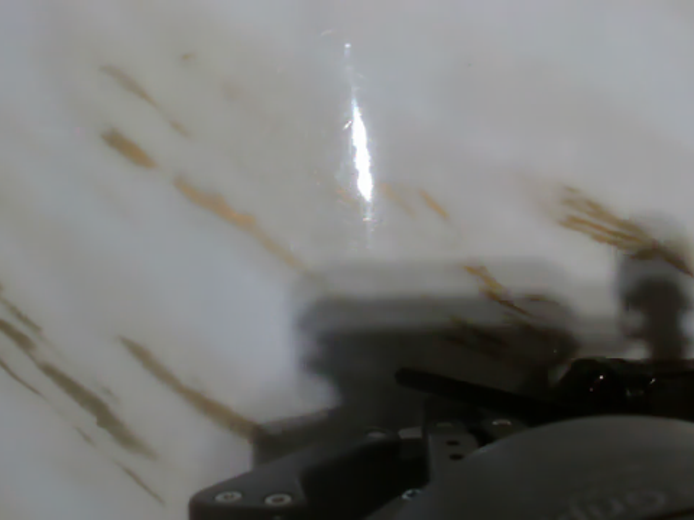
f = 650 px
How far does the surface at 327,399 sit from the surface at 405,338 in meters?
0.035 meters

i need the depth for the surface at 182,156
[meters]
0.226 meters

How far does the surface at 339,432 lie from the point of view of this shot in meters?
0.231 meters

